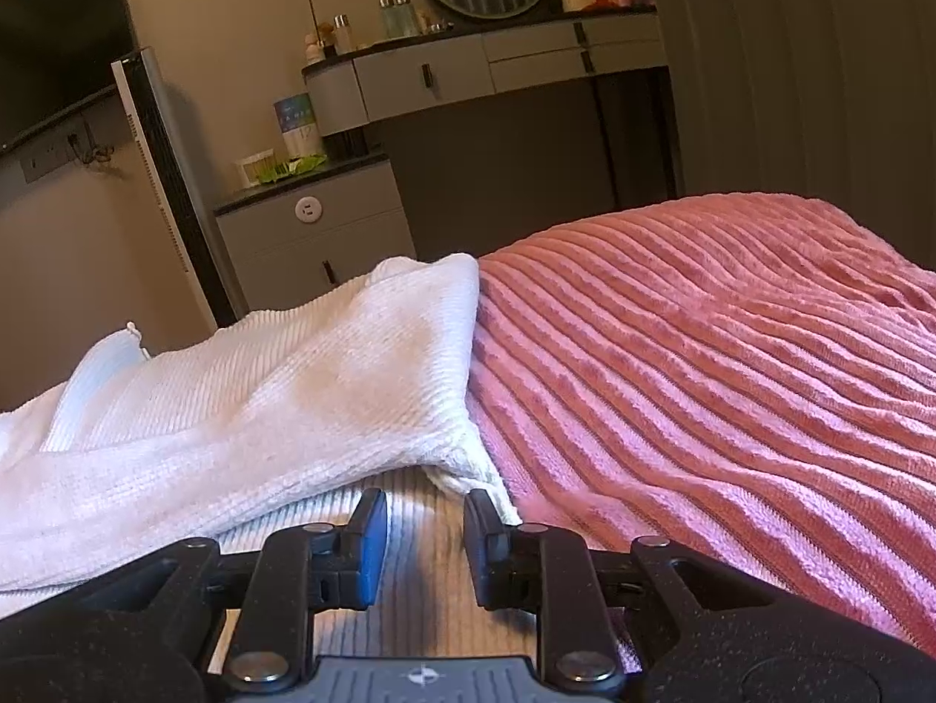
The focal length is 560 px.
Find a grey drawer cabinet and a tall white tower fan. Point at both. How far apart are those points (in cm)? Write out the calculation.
Grey drawer cabinet: pixel (320, 237), depth ≈ 114.9 cm
Tall white tower fan: pixel (164, 185), depth ≈ 118.5 cm
Gap in the image plane ≈ 43.9 cm
Depth gap = 118.5 - 114.9 = 3.6 cm
Distance = √(gap in the image plane² + depth gap²) = √(43.9² + 3.6²) = 44.0 cm
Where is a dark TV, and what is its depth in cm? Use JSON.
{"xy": [8, 66], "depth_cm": 111.5}
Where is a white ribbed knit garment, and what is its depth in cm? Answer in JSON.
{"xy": [282, 393], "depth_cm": 24.2}
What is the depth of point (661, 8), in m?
1.03
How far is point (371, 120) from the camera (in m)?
1.08
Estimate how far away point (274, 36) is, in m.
1.25
